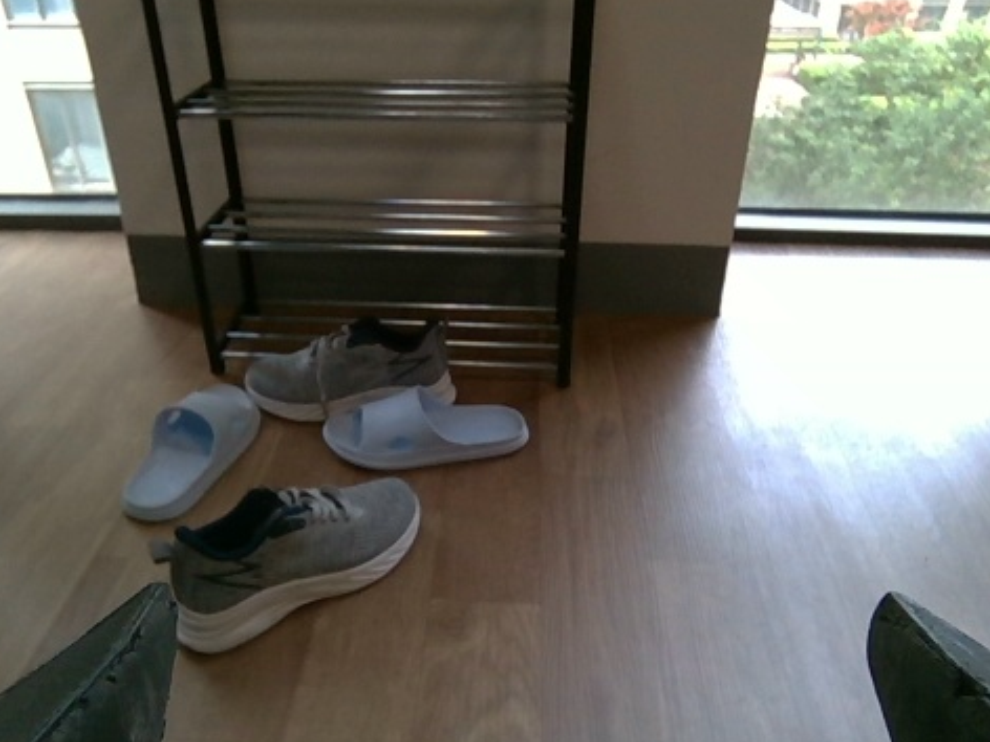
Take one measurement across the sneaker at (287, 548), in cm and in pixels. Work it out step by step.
Physical span ≈ 11.5 cm
Opposite edges: (260, 489), (312, 601)
Span in pixels = √((312 - 260)² + (601 - 489)²) = 123 px
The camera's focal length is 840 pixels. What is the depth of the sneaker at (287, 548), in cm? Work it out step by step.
Distance = focal length × physical span / span in pixels = 840 × 11.5 / 123 = 78.5 cm
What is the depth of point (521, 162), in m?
1.243
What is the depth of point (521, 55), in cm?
113.8
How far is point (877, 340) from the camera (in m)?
1.273
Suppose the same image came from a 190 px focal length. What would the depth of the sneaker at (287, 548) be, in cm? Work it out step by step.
Distance = focal length × physical span / span in pixels = 190 × 11.5 / 123 = 17.8 cm
